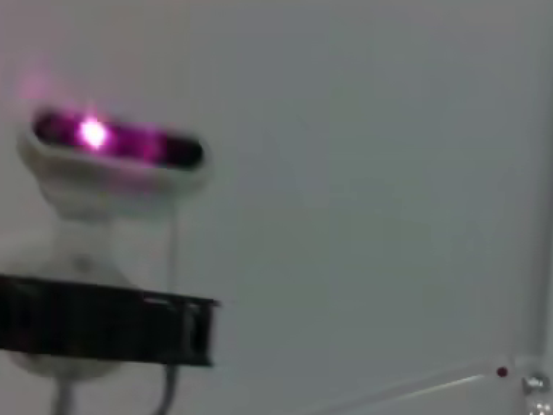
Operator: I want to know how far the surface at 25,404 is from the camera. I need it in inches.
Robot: 31.1in
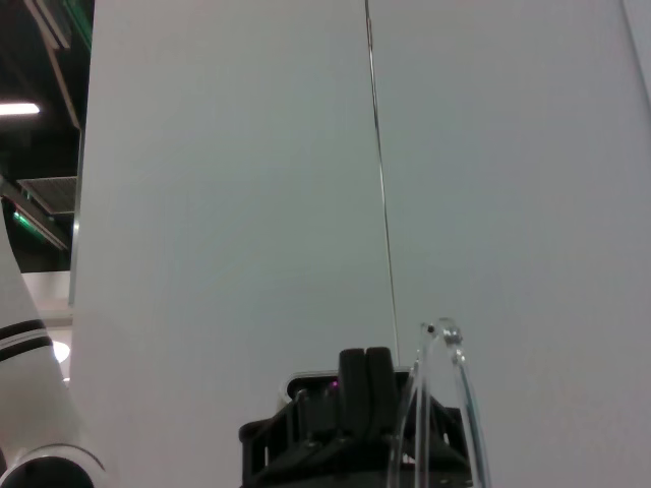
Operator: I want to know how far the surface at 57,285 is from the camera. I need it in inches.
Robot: 130.7in
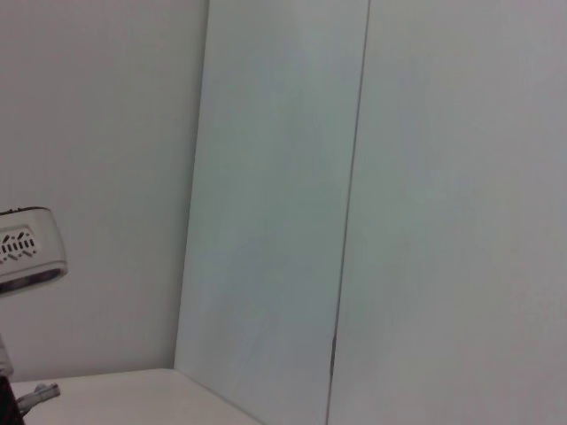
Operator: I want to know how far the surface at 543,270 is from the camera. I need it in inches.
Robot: 19.4in
